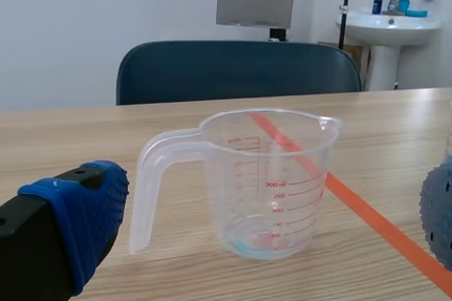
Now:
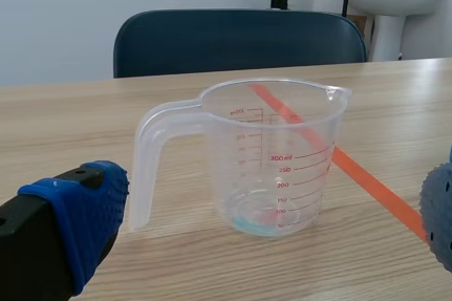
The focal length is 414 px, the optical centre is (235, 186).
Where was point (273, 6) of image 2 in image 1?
[272, 37]
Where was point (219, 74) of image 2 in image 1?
[219, 103]
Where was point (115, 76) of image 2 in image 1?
[118, 103]
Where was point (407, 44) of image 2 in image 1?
[402, 73]
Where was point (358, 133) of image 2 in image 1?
[352, 160]
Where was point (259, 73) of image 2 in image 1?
[257, 102]
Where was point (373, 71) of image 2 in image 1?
[368, 101]
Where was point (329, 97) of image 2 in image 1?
[322, 126]
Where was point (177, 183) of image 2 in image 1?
[177, 207]
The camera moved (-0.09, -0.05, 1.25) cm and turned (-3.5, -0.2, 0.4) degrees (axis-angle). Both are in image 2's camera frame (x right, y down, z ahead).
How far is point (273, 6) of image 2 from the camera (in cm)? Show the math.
In image 1: (272, 37)
Lens distortion: small
Without the rotation = (272, 37) rotated by (3.5, 0.2, -0.4) degrees = (273, 7)
Disparity in y = 7 - 6 = 1 px, too small to triangulate
Estimated depth ~ 168.9 cm
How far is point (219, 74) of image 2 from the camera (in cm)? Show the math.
In image 1: (219, 103)
Lens distortion: small
Without the rotation = (219, 103) rotated by (3.5, 0.2, -0.4) degrees = (220, 76)
Disparity in y = 76 - 74 = 2 px, too small to triangulate
Estimated depth ~ 62.8 cm
